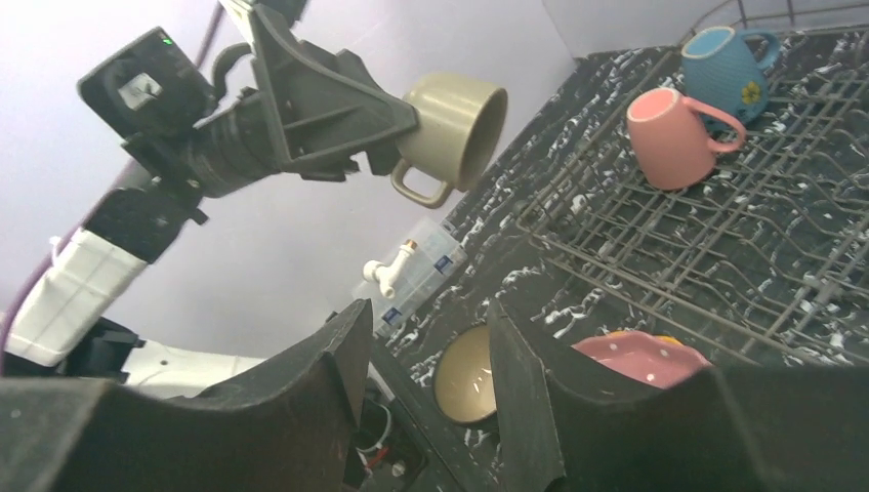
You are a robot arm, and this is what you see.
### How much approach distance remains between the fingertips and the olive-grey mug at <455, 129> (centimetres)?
12.7 centimetres

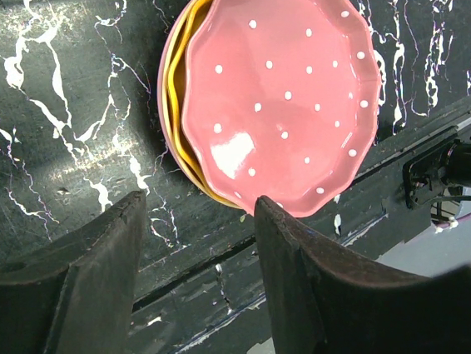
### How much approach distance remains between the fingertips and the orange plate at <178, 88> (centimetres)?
11.2 centimetres

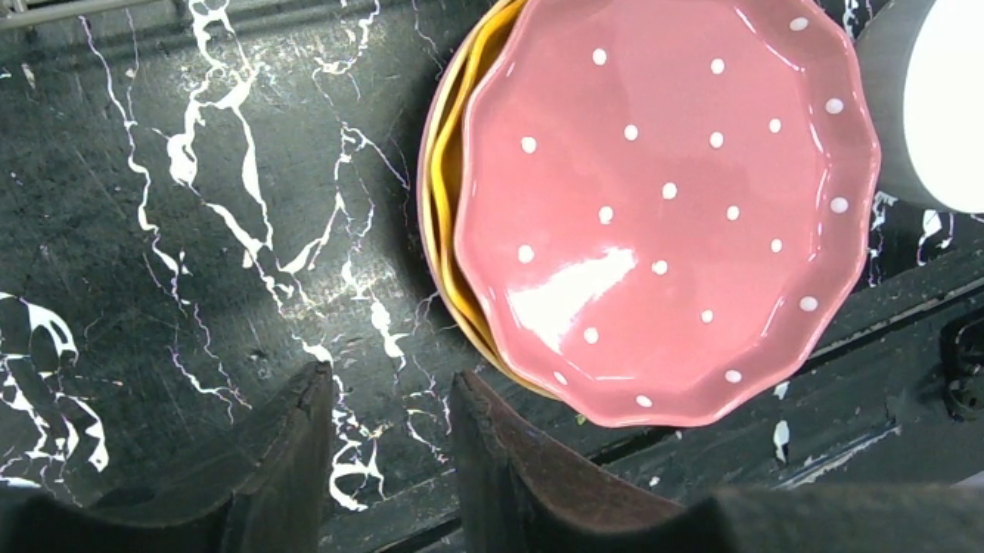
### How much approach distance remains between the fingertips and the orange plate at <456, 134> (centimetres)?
11.7 centimetres

